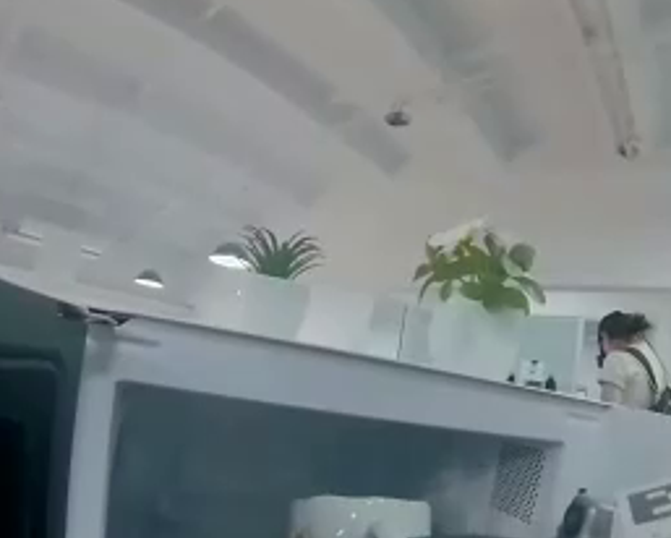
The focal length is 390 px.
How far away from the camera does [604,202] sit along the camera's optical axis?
131.07 inches

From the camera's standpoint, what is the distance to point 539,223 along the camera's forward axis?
3.655 metres

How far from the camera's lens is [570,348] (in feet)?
11.620

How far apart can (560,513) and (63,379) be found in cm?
30.9

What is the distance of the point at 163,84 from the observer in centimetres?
365.8

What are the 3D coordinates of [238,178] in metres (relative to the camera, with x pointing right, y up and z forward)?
(-1.205, 1.166, 4.986)

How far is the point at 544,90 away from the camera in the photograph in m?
3.038

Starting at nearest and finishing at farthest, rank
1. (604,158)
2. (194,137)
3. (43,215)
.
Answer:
(604,158)
(194,137)
(43,215)

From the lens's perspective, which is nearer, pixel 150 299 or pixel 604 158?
pixel 604 158

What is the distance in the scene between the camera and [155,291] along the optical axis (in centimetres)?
561.8

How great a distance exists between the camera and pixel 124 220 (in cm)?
539.3

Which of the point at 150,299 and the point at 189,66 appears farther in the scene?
the point at 150,299

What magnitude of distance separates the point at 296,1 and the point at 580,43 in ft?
6.690

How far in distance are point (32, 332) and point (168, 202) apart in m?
5.740

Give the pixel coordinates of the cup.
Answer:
(351, 526)

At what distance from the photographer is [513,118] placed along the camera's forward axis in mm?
3461

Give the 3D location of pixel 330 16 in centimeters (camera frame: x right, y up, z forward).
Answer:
(-2.4, 195.9, 293.0)

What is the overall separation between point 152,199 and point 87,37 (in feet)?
8.053
